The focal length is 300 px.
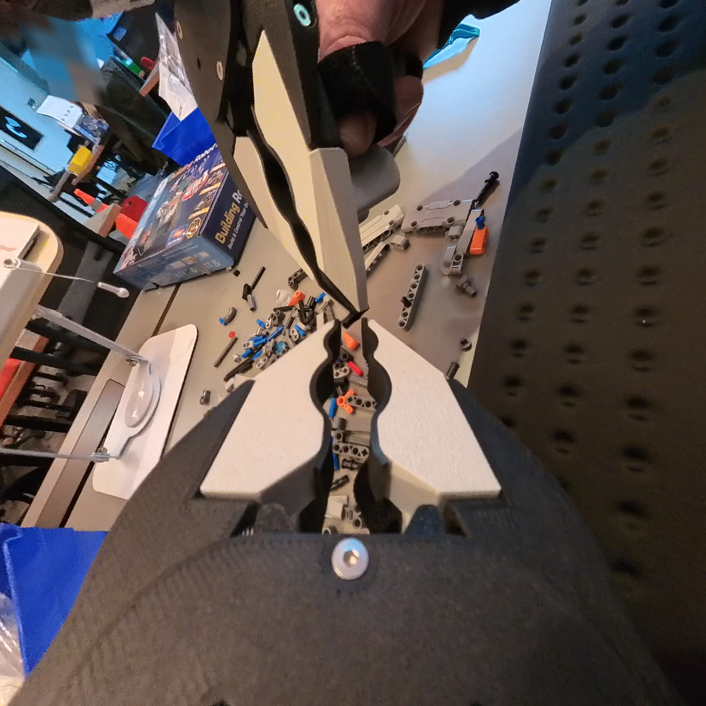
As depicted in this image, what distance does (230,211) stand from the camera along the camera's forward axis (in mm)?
401

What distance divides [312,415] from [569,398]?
127 millimetres

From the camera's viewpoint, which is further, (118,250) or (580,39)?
(118,250)

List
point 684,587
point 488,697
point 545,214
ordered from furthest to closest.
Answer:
point 545,214 > point 684,587 > point 488,697

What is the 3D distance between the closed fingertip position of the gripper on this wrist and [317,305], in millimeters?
150

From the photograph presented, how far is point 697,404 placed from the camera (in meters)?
0.117

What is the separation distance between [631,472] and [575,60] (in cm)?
26.9

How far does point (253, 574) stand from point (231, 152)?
0.592 feet

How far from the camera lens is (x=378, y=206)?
0.296 metres

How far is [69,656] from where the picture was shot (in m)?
0.042

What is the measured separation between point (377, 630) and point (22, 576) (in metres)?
0.318

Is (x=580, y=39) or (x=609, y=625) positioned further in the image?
(x=580, y=39)

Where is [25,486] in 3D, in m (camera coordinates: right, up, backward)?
(-1.737, -0.710, -1.573)

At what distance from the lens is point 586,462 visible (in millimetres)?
128

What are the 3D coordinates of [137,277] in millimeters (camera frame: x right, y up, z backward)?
(-391, 138, -537)

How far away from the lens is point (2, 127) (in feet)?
15.138

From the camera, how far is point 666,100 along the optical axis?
0.163 metres

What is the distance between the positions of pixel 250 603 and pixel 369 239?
27.1cm

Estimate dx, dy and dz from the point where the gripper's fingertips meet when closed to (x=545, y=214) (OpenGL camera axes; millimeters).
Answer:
(116, 68, -27)

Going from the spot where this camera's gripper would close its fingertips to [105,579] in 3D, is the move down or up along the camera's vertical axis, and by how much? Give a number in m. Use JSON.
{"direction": "down", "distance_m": 0.054}

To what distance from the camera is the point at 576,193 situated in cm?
17.2

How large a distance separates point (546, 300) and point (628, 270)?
3.6 cm

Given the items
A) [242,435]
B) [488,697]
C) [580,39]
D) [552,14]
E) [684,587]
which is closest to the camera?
[488,697]

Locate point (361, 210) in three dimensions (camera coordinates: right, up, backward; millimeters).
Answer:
(4, 64, -132)

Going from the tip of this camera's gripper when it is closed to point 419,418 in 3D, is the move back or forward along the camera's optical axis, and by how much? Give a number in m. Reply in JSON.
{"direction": "back", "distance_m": 0.071}

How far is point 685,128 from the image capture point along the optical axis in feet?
0.504

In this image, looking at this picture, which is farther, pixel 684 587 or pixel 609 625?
pixel 684 587
